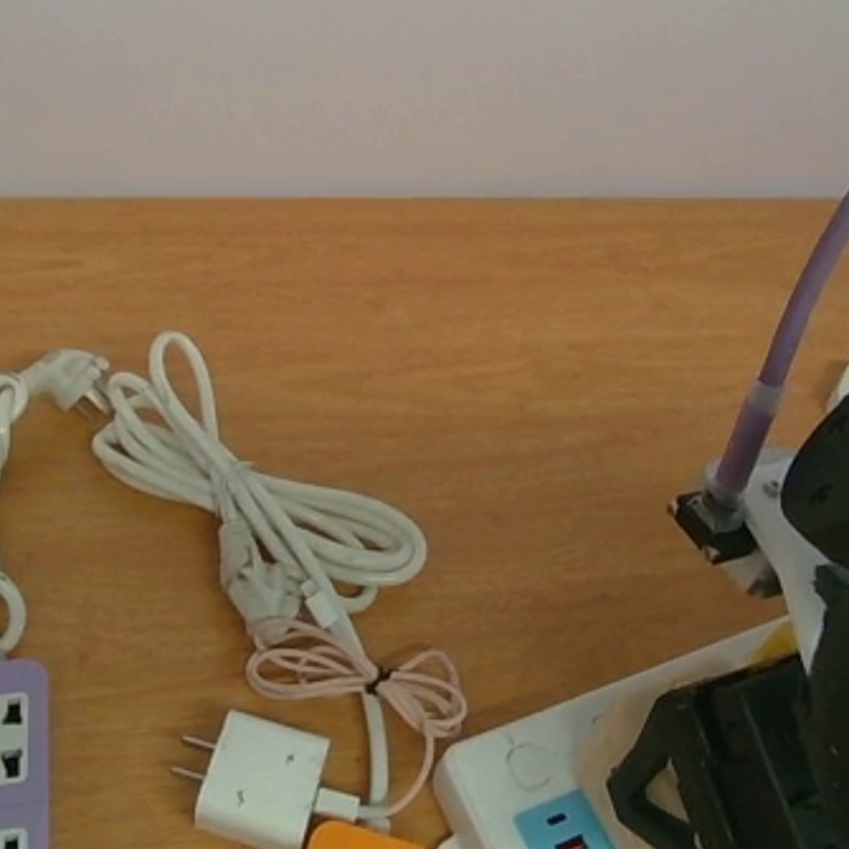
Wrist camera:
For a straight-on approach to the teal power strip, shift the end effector 88 mm right and 278 mm down.
